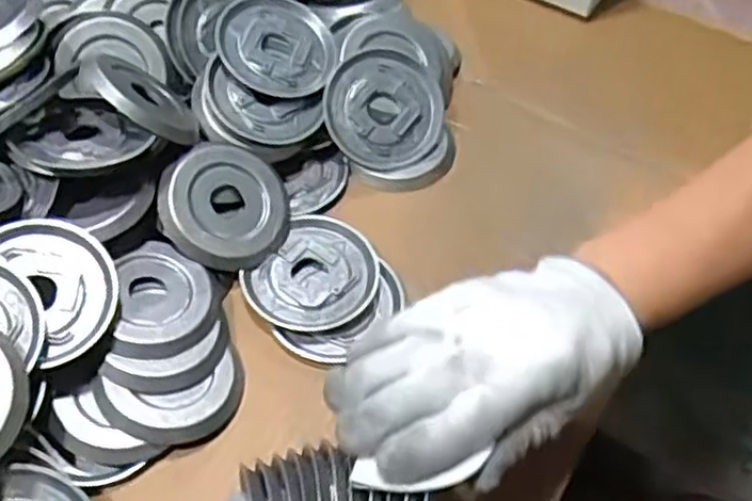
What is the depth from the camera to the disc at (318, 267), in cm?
48.1
